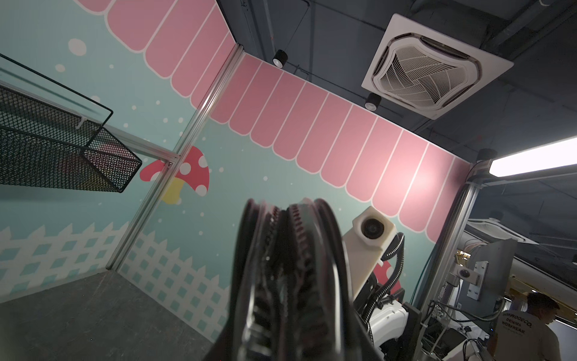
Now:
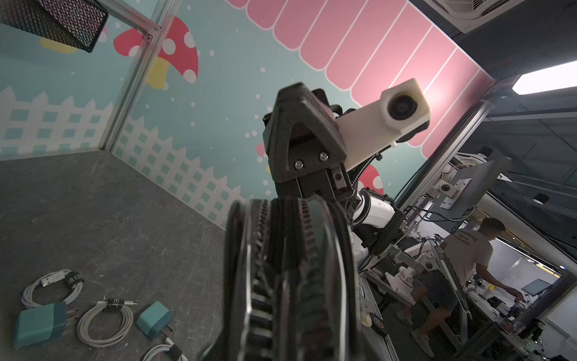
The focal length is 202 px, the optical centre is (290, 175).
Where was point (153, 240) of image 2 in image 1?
out of view
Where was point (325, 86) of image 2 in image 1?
[322, 186]
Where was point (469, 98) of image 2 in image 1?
[455, 181]
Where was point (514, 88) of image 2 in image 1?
[491, 172]
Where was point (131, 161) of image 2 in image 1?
[135, 278]
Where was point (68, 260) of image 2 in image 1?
out of view
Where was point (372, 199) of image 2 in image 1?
[389, 304]
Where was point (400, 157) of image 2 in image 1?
[407, 244]
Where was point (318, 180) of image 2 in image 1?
hidden
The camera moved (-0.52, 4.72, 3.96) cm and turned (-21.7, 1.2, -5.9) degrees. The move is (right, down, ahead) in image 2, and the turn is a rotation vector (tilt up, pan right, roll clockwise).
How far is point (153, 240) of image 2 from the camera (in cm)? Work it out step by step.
In image 1: out of view, so can't triangulate
Estimated depth ≈ 54.3 cm
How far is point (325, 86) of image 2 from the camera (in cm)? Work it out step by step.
In image 1: (322, 186)
Lens distortion: small, but non-square pixels can throw off triangulation
Estimated depth ≈ 67.8 cm
